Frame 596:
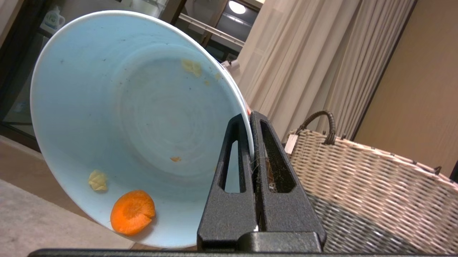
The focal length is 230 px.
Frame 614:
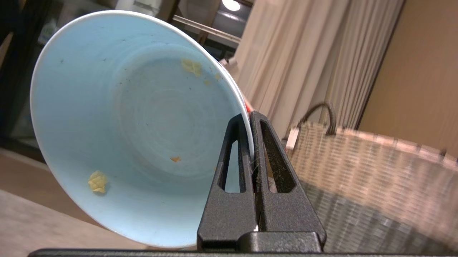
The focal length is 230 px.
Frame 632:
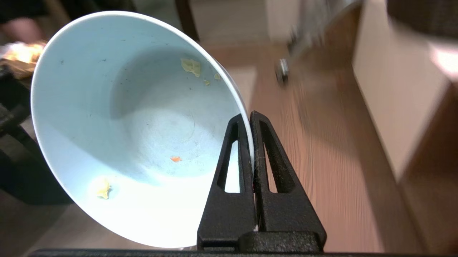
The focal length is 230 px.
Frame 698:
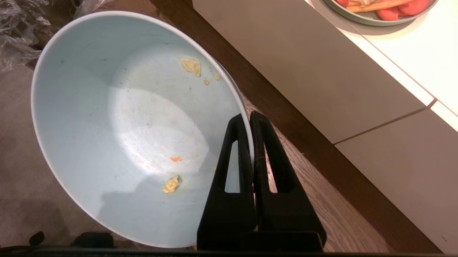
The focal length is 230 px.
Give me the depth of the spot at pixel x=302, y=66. around 0.487 m
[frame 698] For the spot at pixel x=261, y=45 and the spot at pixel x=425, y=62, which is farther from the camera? the spot at pixel x=261, y=45
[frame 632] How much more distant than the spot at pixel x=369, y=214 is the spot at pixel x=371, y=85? around 0.142 m
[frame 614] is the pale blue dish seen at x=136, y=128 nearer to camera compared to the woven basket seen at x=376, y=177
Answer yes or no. yes
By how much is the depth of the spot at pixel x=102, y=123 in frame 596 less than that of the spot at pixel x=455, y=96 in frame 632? 0.231 m
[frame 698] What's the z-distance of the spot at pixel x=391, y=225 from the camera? around 0.670 m
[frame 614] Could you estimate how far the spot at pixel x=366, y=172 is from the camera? around 0.460 m
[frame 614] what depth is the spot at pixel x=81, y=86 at around 0.152 m
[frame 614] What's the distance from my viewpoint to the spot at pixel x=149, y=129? around 0.185 m
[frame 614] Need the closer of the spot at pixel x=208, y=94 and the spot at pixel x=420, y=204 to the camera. the spot at pixel x=208, y=94
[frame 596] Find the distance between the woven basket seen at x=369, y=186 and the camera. around 0.457 m
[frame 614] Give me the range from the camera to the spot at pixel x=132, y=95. around 0.173 m
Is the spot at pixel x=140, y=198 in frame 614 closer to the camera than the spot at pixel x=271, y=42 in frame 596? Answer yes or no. yes
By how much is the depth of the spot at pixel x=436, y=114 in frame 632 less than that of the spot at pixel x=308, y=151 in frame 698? 0.278 m
